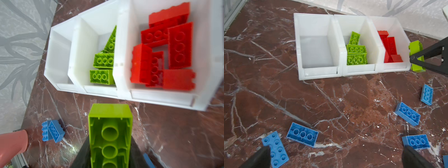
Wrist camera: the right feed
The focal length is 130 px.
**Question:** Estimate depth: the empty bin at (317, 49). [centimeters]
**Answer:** That's 43.8 cm.

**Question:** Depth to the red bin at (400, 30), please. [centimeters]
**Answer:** About 45.7 cm.

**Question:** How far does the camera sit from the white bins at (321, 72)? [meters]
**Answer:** It's about 0.362 m away.

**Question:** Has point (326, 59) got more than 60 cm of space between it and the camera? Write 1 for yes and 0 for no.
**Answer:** 0

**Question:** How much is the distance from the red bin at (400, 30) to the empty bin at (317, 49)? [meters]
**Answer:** About 0.295 m apart.

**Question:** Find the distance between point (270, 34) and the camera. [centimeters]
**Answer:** I'd say 42.7 cm.

